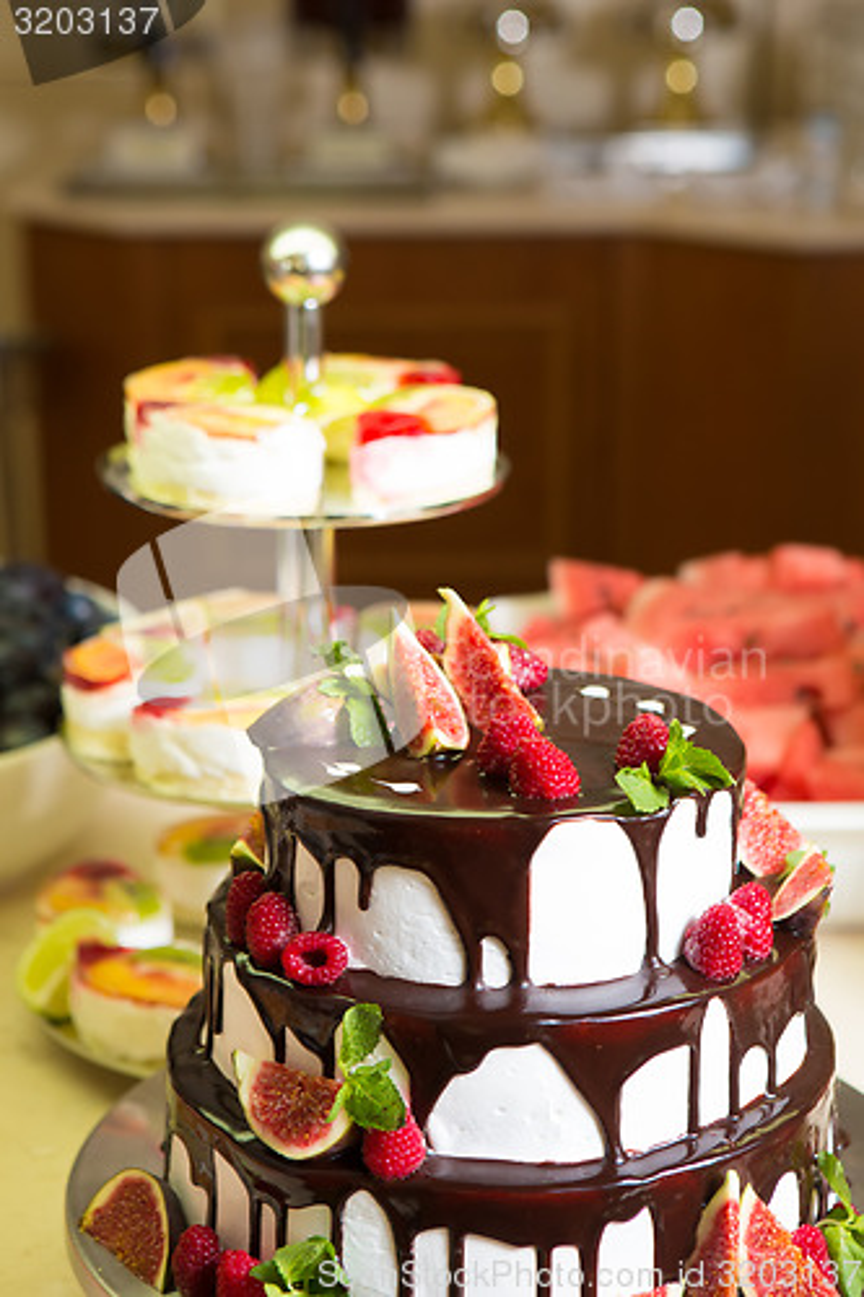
The dessert plate @ (x=320, y=520) is at a depth of 127.2 cm.
The cake middle tier @ (x=546, y=1049) is at a depth of 98.7 cm.
The mini dessert @ (x=351, y=390) is at a depth of 138.1 cm.
The pink berry garnish @ (x=271, y=929) is at a depth of 102.6 cm.
The point at (x=24, y=670) is at a depth of 148.3 cm.
